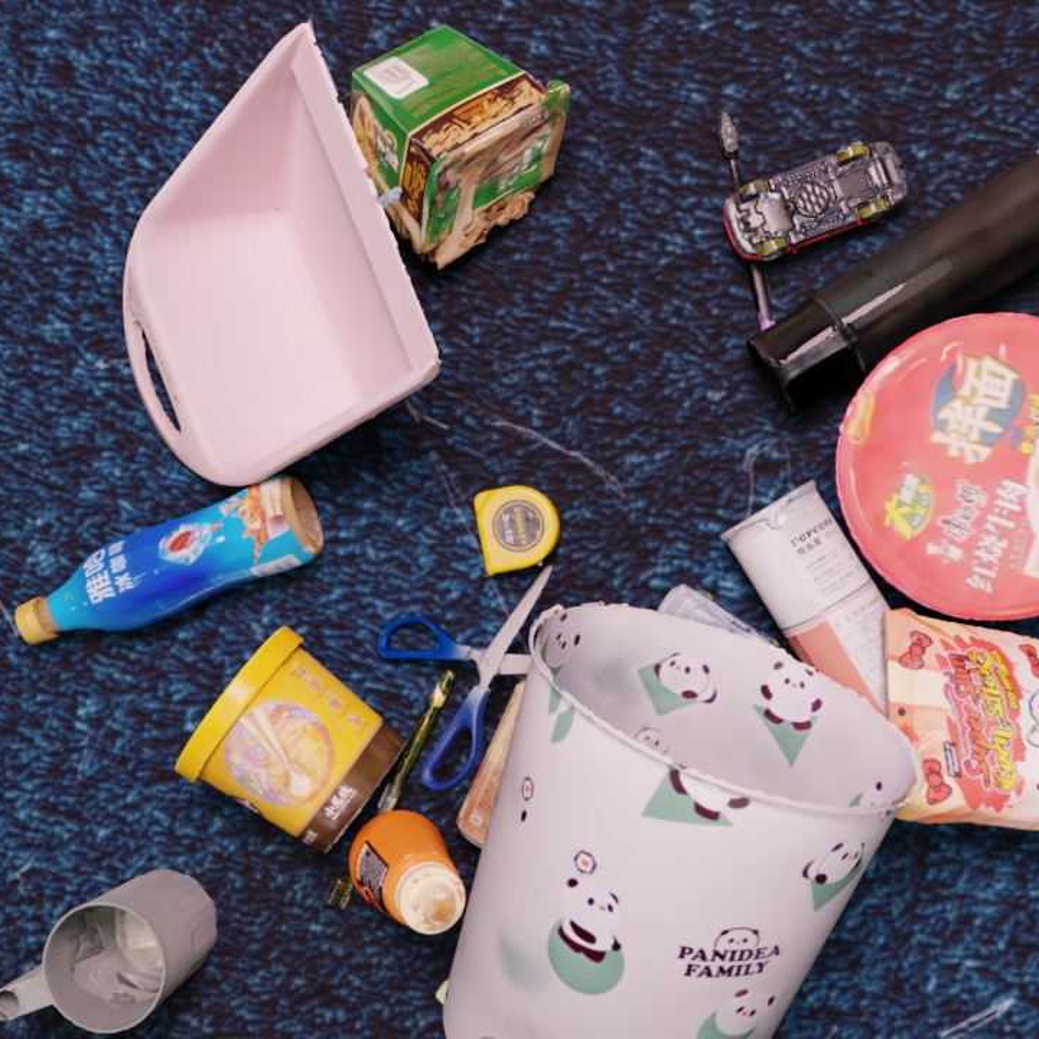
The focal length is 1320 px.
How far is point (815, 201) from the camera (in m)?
0.855
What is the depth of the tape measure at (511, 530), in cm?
90.6
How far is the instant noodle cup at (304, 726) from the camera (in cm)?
88.3
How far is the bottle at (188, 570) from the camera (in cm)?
92.0
